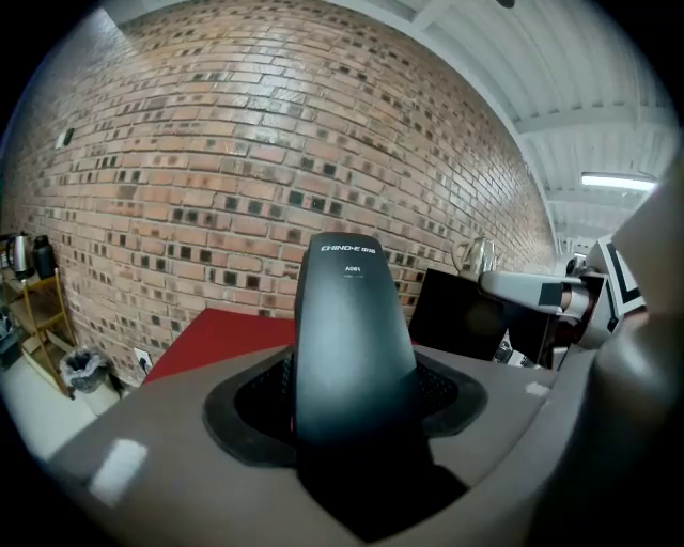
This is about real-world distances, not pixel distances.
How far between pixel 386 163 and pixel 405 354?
0.652 meters

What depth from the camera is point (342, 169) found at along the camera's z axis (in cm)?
49.3

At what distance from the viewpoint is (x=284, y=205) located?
0.469m

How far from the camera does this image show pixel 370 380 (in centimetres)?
6.9

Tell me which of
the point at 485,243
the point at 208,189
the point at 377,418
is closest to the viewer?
the point at 377,418

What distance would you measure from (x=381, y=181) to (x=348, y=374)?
2.047 ft

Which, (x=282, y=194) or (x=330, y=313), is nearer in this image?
(x=330, y=313)

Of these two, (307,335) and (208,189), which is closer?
(307,335)

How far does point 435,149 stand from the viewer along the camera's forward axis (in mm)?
577

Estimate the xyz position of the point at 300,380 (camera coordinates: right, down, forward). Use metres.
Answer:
(-0.020, 0.052, 0.067)

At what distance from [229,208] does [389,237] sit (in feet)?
1.863

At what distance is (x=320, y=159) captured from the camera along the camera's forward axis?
0.463 m

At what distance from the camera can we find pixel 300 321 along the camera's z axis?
85 mm

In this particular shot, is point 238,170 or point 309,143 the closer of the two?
point 238,170

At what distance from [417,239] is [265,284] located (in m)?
0.625

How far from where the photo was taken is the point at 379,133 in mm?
492

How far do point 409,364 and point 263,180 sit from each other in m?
0.561

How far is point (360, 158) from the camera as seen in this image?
0.500m

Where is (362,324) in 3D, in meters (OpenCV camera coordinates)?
(0.011, 0.029, 0.086)

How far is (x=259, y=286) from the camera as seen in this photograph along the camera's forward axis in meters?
0.505

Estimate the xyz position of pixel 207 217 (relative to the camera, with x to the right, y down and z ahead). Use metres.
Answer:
(-0.421, -0.169, 0.400)

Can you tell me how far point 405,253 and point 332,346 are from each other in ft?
2.113

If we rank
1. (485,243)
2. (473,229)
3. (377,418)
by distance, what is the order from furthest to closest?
(473,229)
(485,243)
(377,418)
